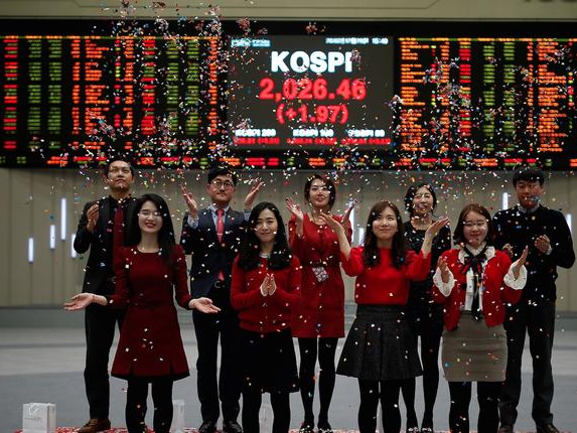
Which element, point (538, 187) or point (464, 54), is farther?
point (464, 54)

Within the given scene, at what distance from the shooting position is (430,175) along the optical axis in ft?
45.6

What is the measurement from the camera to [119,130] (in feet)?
44.7

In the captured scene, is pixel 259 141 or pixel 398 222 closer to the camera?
pixel 398 222

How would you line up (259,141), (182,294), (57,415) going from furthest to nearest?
(259,141), (57,415), (182,294)

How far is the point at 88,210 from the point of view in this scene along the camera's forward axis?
228 inches

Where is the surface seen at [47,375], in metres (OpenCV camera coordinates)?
(-2.37, 1.56, 8.88)

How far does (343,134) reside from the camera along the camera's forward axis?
13416 millimetres

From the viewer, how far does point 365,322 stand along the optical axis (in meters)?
5.20

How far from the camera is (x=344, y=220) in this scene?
19.0 ft

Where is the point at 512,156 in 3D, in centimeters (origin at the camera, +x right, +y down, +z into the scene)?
(333, -89, 1337)

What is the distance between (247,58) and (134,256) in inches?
336

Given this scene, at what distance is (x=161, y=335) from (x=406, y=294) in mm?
1431

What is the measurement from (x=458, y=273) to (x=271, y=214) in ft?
3.80

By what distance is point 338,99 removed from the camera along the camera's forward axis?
43.3ft

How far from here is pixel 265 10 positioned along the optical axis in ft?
49.0

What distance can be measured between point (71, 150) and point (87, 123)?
19.2 inches

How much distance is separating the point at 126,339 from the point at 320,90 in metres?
8.55

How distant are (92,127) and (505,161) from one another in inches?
246

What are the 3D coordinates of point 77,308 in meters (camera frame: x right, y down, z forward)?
(-1.17, 0.51, 4.98)

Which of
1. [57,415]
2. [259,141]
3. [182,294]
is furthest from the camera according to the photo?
[259,141]

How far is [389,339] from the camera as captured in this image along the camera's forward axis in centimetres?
514

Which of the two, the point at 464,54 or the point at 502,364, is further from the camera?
the point at 464,54
